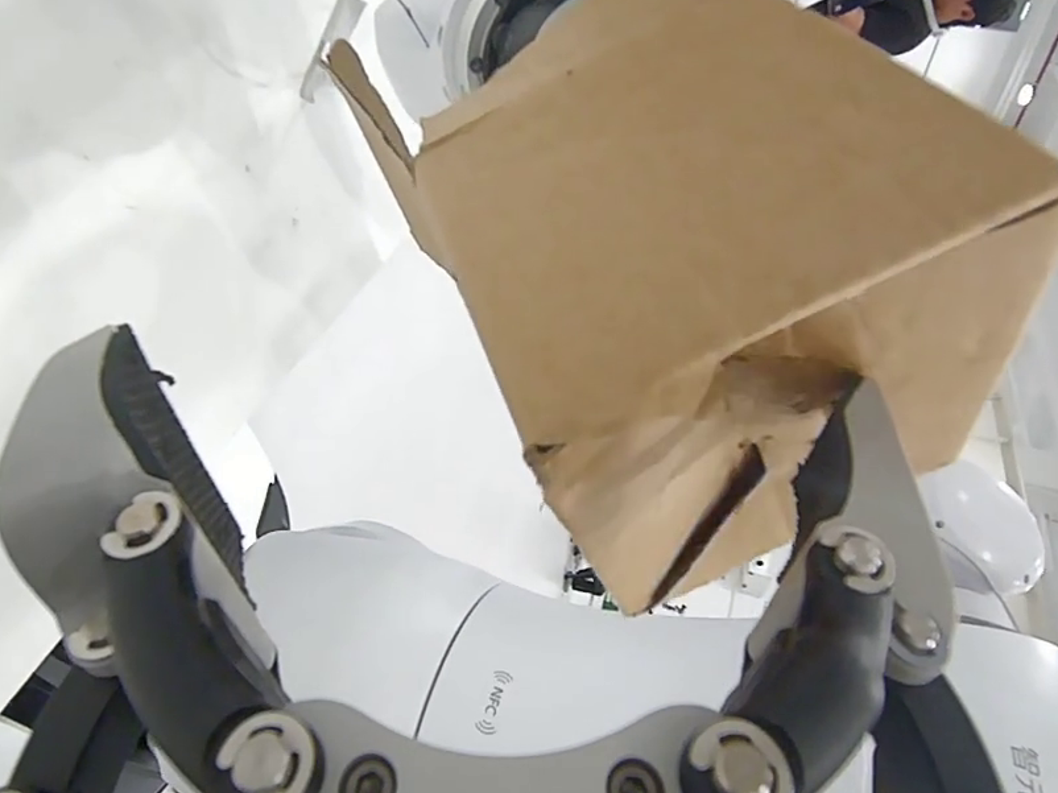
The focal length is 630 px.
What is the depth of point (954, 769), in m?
0.066
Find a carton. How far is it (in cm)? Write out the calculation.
Location: (732, 232)
Endpoints: (479, 336), (961, 100)
Span in pixels = sqrt((961 - 479)^2 + (336 - 100)^2) = 537 px
Actual span ≈ 8.0 cm
Depth = focal length * actual span / span in pixels = 630 * 8.0 / 537 = 9.4 cm
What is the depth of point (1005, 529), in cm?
44.9
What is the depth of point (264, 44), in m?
0.352
